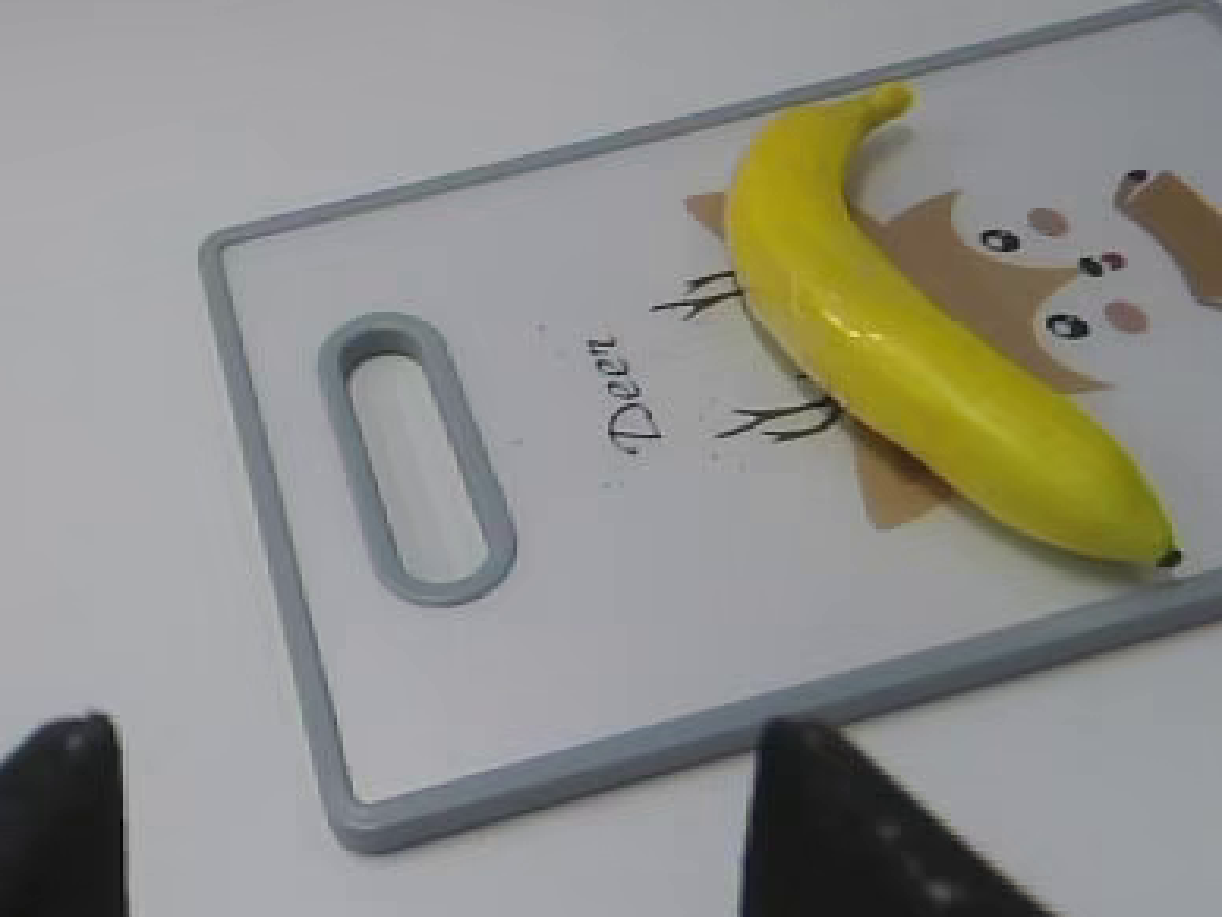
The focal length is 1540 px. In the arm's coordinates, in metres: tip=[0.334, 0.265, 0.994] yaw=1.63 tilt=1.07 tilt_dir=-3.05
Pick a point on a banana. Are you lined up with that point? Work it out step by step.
Banana: pixel (911, 370)
Spot straight below the gripper: below the picture
Error right in the picture ≈ 0.119 m
Error up in the picture ≈ 0.226 m
Picture right, in the arm's axes = (cos(yaw), sin(yaw)) = (cos(1.63), sin(1.63)) = (-0.059, 0.998)
Picture up, in the arm's axes = (-sin(yaw), cos(yaw)) = (-0.998, -0.059)
Move = error right · picture right + error up · picture up = 0.119 · (-0.059, 0.998) + 0.226 · (-0.998, -0.059) = (-0.233, 0.105) m
Target = tip + move = (0.334, 0.265) + (-0.233, 0.105) = (0.101, 0.370) m
Length of the move = √((-0.233)² + 0.105²) = 0.256 m
Lined up (within 0.02 m)? 0.256 ≥ 0.02, so no
